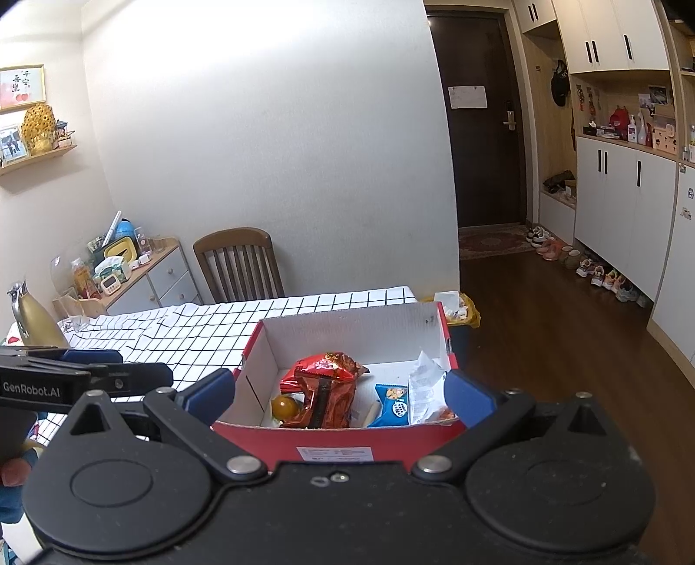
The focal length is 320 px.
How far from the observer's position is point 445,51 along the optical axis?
1980mm

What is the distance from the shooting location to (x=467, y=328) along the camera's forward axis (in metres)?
1.256

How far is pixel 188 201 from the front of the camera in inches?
50.03

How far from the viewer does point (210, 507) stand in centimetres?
4.3

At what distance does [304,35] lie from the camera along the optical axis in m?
0.914

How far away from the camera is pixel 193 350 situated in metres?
0.618

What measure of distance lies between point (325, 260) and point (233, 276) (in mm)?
426

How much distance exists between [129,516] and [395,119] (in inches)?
49.80

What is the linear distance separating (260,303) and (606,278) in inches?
80.87

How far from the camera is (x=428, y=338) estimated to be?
0.457 m

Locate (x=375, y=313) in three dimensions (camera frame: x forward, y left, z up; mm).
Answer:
(450, -48, -24)

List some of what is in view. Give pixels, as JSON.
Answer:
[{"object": "wall shelf", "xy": [37, 159]}]

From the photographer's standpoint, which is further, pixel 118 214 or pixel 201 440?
pixel 118 214

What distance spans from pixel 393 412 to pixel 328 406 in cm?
7.8

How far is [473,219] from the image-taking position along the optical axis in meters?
2.662

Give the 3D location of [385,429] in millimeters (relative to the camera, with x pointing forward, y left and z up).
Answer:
(269, -39, -118)

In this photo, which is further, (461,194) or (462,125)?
(461,194)

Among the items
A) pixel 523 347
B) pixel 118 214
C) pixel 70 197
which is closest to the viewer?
pixel 70 197
